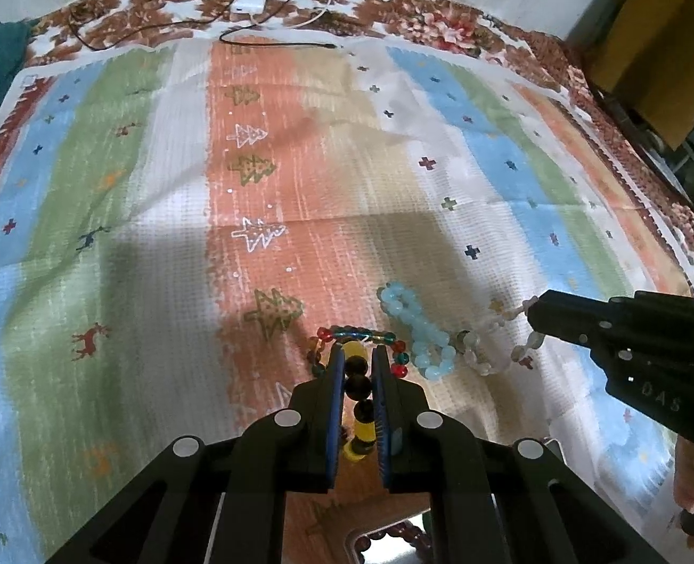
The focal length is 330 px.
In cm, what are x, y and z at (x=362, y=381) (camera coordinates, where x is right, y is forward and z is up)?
(0.6, 11.6, -3.6)

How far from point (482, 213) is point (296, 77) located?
302 millimetres

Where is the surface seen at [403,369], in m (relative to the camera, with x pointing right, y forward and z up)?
(0.041, 0.230, -0.064)

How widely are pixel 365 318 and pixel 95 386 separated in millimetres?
205

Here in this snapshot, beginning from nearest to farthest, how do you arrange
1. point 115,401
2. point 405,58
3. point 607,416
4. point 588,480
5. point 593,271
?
point 115,401
point 588,480
point 607,416
point 593,271
point 405,58

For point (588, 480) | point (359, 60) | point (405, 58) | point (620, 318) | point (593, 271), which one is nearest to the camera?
point (620, 318)

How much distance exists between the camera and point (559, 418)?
0.230 m

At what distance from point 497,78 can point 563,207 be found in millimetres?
425

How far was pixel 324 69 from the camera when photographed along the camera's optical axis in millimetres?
409

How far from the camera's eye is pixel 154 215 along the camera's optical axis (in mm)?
226

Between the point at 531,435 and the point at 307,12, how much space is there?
77.8 centimetres

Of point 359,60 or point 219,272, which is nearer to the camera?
point 219,272

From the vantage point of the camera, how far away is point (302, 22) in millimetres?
485

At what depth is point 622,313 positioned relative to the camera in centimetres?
12.8

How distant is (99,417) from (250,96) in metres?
0.363

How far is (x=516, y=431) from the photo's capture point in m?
0.220

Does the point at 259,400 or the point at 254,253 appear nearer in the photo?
the point at 259,400

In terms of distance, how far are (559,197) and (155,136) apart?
0.534 metres

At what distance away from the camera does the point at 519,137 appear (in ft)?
1.501

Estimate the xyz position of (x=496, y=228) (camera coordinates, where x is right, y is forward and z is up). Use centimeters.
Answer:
(16.0, 32.1, 5.7)

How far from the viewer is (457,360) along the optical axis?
244mm

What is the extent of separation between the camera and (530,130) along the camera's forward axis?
0.497m

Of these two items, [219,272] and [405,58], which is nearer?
[219,272]
